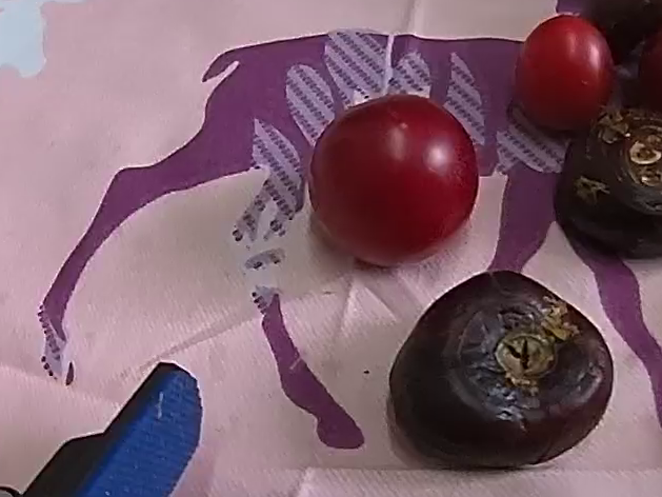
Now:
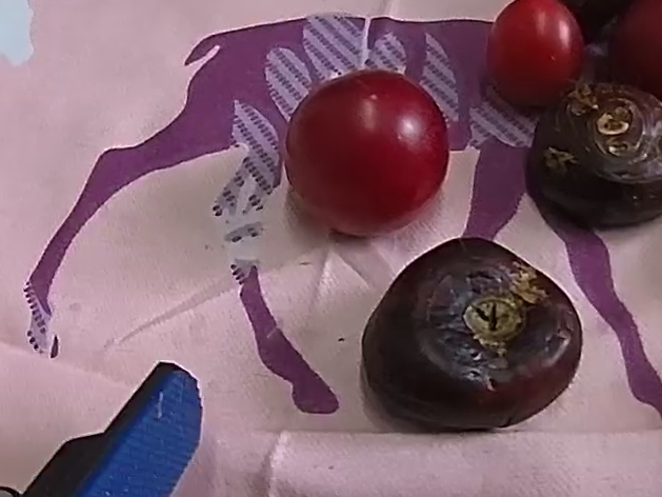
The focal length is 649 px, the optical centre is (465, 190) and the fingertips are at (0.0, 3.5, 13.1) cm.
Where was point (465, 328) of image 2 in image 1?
[497, 366]
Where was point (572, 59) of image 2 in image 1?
[602, 84]
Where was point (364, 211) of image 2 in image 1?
[390, 240]
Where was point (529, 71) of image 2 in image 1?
[560, 95]
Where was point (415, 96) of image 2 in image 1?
[443, 123]
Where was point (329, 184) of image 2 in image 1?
[355, 213]
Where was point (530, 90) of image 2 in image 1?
[560, 114]
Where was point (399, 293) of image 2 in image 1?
[429, 329]
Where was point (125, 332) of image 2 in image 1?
[142, 360]
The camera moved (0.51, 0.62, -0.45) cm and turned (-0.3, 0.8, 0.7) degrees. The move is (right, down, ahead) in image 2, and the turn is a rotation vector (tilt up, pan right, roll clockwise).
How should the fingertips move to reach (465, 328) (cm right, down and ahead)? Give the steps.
Match in image 1: (497, 366)
Lens distortion: small
With the camera's turn undone = (497, 366) rotated by (0.3, -0.8, -0.7) degrees = (490, 362)
Disparity in y = 362 - 328 = 34 px
Pixels from centre = 362 - 190 = 172 px
Depth = (focal length × move down - pixels from centre × move ahead) / disparity = (649 × 0.62 - 172 × (-0.45)) / 34 = (402.38 - (-77.4)) / 34 = 479.78 / 34 = 14.1 cm
Right of the camera = (x - centre x) × depth / focal length = (465 - 465) × 14.1 / 649 = 0.0 cm
Down from the camera = (y - centre y) × depth / focal length = (328 - 190) × 14.1 / 649 = 3.0 cm
From the fingertips = (right, down, depth) - fingertips = (0.0, 3.0, 14.1) - (0.0, 3.5, 13.1) = (0.0, -0.5, 1.0) cm
Between the fingers? maybe
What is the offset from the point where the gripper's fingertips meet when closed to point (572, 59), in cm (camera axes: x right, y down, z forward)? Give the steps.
Match in image 1: (602, 84)
Lens distortion: too large to triangulate
Estimated depth ≈ 18.1 cm
Right of the camera = (x - centre x) × depth / focal length = (572 - 465) × 18.1 / 649 = 3.0 cm
Down from the camera = (y - centre y) × depth / focal length = (59 - 190) × 18.1 / 649 = -3.7 cm
From the fingertips = (right, down, depth) - fingertips = (3.0, -3.7, 18.1) - (0.0, 3.5, 13.1) = (3.0, -7.2, 5.0) cm
Between the fingers? no
